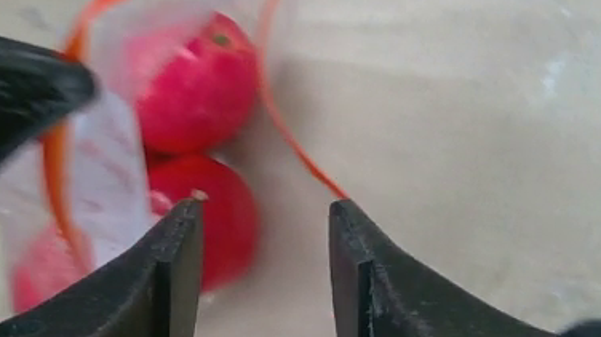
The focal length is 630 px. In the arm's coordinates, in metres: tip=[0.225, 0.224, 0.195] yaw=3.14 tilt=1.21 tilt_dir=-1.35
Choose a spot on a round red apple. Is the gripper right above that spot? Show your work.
Round red apple: at (199, 178)
Where the gripper would land: (457, 263)
Offset right in the picture ≈ -0.117 m
Offset up in the picture ≈ 0.045 m
Picture right, in the arm's axes = (cos(yaw), sin(yaw)) = (cos(3.14), sin(3.14)) = (-1.000, 0.002)
Picture up, in the arm's axes = (-sin(yaw), cos(yaw)) = (-0.002, -1.000)
Move = offset right × picture right + offset up × picture up = -0.117 × (-1.000, 0.002) + 0.045 × (-0.002, -1.000) = (0.117, -0.045) m
Goal = tip + move = (0.225, 0.224) + (0.117, -0.045) = (0.342, 0.179) m
Distance to move = √(0.117² + (-0.045)²) = 0.125 m
Lined up (within 0.02 m)? 0.125 ≥ 0.02, so no
